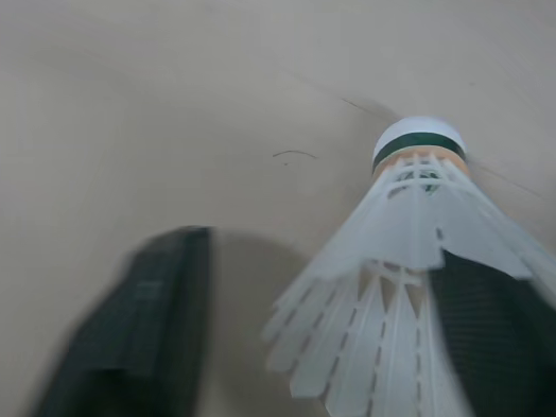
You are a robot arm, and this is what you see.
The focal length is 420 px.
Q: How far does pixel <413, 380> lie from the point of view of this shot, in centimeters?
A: 9.1 centimeters
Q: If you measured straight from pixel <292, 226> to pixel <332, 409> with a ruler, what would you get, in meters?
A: 0.043 meters
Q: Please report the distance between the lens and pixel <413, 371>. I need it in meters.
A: 0.091 meters
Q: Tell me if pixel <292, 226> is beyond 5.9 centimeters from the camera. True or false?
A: true
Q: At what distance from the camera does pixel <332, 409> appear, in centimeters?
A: 8.8 centimeters
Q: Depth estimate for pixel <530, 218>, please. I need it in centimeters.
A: 11.9 centimeters
